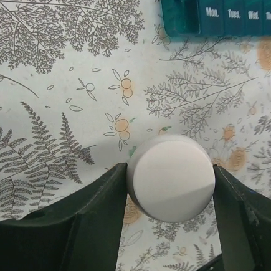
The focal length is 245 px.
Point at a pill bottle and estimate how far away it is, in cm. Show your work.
Location: (171, 188)
Edge pixels: (126, 178), (215, 178)
Size in pixels = 215 - 126 = 89 px
Real size ≈ 4.4 cm
Depth = focal length · real size / size in pixels = 245 · 4.4 / 89 = 12.1 cm
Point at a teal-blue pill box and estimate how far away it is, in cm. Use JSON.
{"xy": [233, 15], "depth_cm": 23.7}
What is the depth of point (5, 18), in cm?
16.3
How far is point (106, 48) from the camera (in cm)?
20.1
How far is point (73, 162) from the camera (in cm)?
20.0
